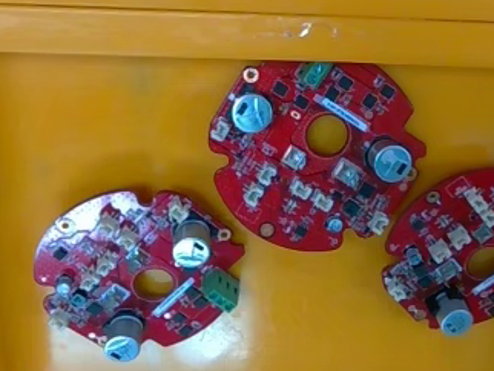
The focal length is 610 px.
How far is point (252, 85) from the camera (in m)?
0.25
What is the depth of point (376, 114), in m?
0.27
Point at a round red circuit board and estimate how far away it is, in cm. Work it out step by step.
Location: (270, 175)
Edge pixels: (229, 157), (421, 157)
Apparent span = 421 - 229 = 192 px
Physical span ~ 8.6 cm
Depth = focal length * physical span / apparent span = 610 * 8.6 / 192 = 27.3 cm
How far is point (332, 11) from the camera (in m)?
0.19
